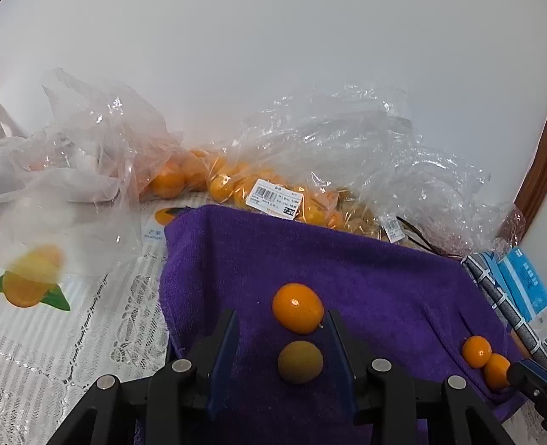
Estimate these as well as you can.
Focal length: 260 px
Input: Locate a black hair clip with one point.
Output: This photo doesn't show any black hair clip.
Input: Tell me the distance between the camera and the orange at (x=298, y=308). (in mm)
Output: 160 millimeters.
Input: Give a pixel on the purple towel, and its distance along the optical axis in mm.
Output: (x=370, y=277), 251 millimeters
Input: Locate the greenish-brown fruit and estimate the distance from the camera (mm).
Output: (x=300, y=361), 129 millimeters
Input: Need depth of the surface at (x=316, y=351) from the camera. (in mm)
Output: 136 millimeters.
